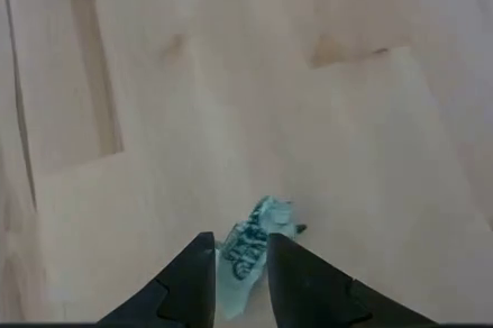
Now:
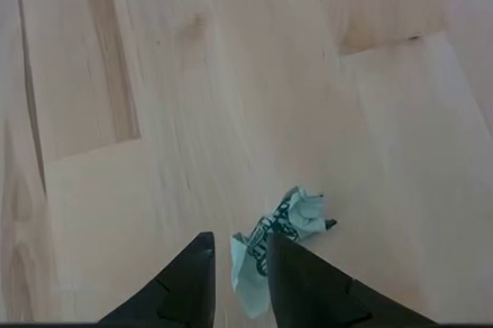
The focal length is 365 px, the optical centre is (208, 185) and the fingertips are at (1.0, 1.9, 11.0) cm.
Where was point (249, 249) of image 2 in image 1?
[224, 254]
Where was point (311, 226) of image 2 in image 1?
[283, 231]
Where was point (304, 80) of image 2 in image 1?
[277, 93]
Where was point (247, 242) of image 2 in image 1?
[222, 247]
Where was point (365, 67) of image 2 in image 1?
[335, 80]
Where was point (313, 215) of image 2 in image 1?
[284, 220]
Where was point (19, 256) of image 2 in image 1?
[11, 266]
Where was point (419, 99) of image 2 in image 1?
[385, 109]
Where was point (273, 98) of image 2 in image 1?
[247, 111]
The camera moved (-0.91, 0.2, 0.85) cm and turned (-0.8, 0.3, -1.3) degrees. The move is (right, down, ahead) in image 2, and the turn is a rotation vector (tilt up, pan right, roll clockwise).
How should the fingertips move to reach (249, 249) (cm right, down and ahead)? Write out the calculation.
Match in image 1: (224, 254)
Lens distortion: small
Without the rotation = (224, 254) rotated by (0.8, -0.3, 1.3) degrees = (221, 249)
Disparity in x = 221 - 249 = -28 px
Pixels from centre = 221 - 208 = 13 px
Depth = (focal length * move right - pixels from centre * move ahead) / disparity = (365 * (-0.91) - 13 * 0.85) / (-28) = (-332.15 - 11.05) / (-28) = -343.2 / (-28) = 12.3 cm
Right of the camera = (x - centre x) * depth / focal length = (249 - 208) * 12.3 / 365 = 1.4 cm
Down from the camera = (y - centre y) * depth / focal length = (249 - 185) * 12.3 / 365 = 2.2 cm
Offset = (right, down, depth) - fingertips = (1.4, 2.2, 12.3) - (1.0, 1.9, 11.0) = (0.4, 0.3, 1.3) cm
Would the fingertips close on that exact spot? maybe
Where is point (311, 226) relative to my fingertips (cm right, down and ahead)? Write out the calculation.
Match in image 1: (283, 231)
Lens distortion: small
Without the rotation = (283, 231) rotated by (0.8, -0.3, 1.3) degrees = (280, 227)
Disparity in x = 280 - 311 = -31 px
Pixels from centre = 280 - 208 = 72 px
Depth = (focal length * move right - pixels from centre * move ahead) / disparity = (365 * (-0.91) - 72 * 0.85) / (-31) = (-332.15 - 61.2) / (-31) = -393.35 / (-31) = 12.7 cm
Right of the camera = (x - centre x) * depth / focal length = (311 - 208) * 12.7 / 365 = 3.6 cm
Down from the camera = (y - centre y) * depth / focal length = (226 - 185) * 12.7 / 365 = 1.4 cm
Offset = (right, down, depth) - fingertips = (3.6, 1.4, 12.7) - (1.0, 1.9, 11.0) = (2.6, -0.5, 1.7) cm
Would the fingertips close on that exact spot? no
